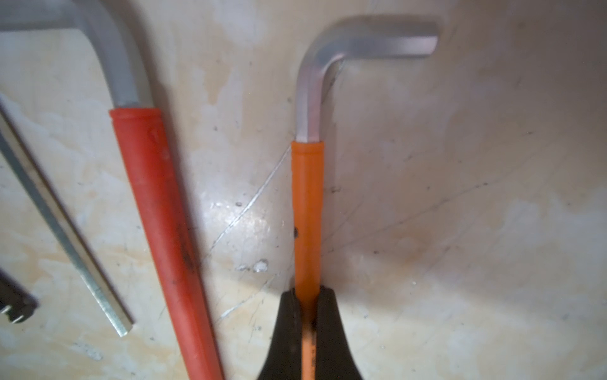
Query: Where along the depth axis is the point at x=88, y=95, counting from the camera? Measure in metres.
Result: About 0.077m
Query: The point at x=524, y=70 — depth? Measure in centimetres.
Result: About 6.8cm
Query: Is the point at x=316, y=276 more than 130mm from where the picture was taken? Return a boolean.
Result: False
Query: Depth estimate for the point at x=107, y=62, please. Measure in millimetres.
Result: About 67mm
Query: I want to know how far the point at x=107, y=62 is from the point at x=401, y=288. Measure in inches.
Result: About 5.3in
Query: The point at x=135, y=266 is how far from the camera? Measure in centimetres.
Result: About 10.0cm
